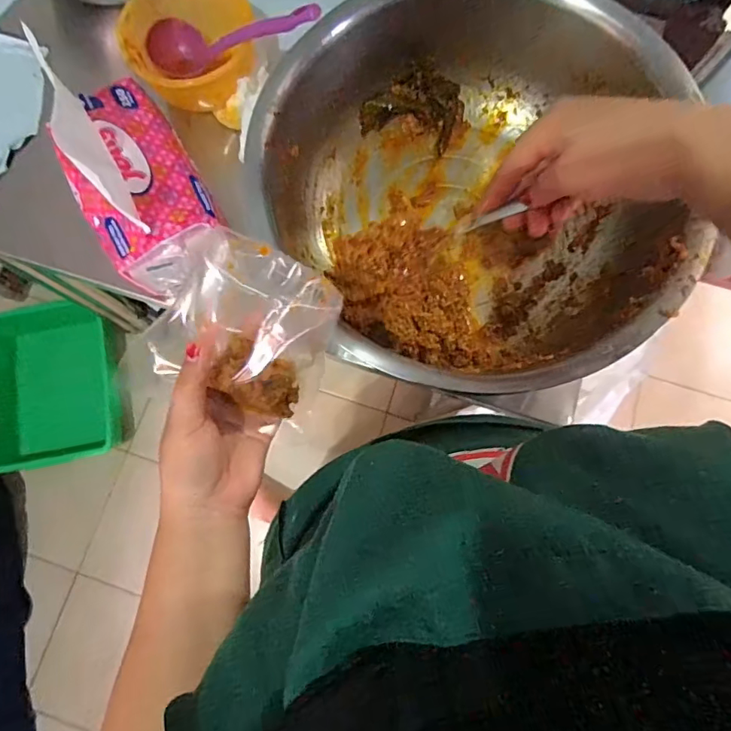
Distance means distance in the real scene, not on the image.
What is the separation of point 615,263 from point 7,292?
4.671ft

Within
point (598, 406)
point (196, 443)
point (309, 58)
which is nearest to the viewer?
point (196, 443)

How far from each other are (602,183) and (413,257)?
0.14 meters

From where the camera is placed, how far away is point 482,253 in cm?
53.8

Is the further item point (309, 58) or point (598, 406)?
point (598, 406)

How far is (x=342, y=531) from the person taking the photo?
204 mm

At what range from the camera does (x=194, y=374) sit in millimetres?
330

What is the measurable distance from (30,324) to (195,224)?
109.4 cm

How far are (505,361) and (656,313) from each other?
0.13m

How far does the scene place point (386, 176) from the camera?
1.803 ft

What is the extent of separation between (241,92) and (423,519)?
49.9cm

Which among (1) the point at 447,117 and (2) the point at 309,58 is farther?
(1) the point at 447,117

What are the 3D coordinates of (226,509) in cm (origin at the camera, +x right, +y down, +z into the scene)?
(-9.6, 9.8, 34.1)

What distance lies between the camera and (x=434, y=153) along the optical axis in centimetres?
55.8

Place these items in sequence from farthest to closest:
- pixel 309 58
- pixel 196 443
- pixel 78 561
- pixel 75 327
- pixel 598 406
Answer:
1. pixel 75 327
2. pixel 78 561
3. pixel 598 406
4. pixel 309 58
5. pixel 196 443

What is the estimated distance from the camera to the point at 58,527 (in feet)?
3.97

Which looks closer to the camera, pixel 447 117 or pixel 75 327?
pixel 447 117

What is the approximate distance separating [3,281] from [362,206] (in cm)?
116.1

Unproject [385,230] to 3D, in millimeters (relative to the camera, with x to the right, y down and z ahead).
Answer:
(14, -101, 370)

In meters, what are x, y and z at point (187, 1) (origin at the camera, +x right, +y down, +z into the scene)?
(-0.194, -0.398, 0.520)

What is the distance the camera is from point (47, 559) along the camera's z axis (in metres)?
1.20

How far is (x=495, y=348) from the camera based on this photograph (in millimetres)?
507

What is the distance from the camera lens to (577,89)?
50.3 cm
